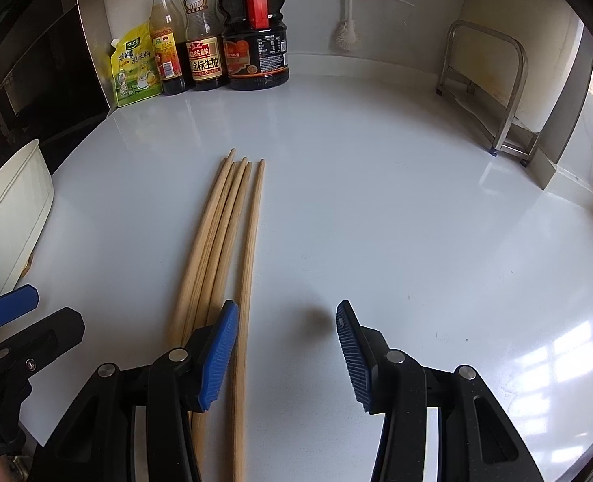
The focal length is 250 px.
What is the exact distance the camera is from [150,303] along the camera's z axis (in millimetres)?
133

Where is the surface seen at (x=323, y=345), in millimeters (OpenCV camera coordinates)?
(14, 53, 120)

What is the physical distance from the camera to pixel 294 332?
4.90 inches

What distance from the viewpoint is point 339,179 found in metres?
0.20

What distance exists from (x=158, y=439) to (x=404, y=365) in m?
0.08

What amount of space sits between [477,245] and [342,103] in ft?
0.80

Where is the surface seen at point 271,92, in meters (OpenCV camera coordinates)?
(-0.035, -0.221, 0.322)

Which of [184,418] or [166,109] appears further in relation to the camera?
[166,109]

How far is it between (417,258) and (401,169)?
0.312ft

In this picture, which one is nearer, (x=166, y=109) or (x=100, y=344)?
(x=100, y=344)

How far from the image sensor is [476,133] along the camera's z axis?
26.9 centimetres

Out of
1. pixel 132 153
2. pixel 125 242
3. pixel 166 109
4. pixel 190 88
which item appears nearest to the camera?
pixel 125 242

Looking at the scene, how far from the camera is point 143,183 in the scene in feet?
0.67

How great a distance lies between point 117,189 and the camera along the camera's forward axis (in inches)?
7.96

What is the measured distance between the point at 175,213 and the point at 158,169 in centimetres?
7.7

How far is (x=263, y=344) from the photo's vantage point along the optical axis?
12.0 centimetres

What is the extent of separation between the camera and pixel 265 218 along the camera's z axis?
17.2cm

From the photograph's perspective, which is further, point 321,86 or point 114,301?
point 321,86

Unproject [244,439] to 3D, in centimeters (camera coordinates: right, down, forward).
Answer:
(-2.4, 9.5, 9.0)

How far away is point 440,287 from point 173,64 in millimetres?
485

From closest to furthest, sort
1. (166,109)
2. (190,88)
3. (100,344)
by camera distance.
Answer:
1. (100,344)
2. (166,109)
3. (190,88)

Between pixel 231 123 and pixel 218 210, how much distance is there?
0.482 feet

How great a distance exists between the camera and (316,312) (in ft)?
0.43
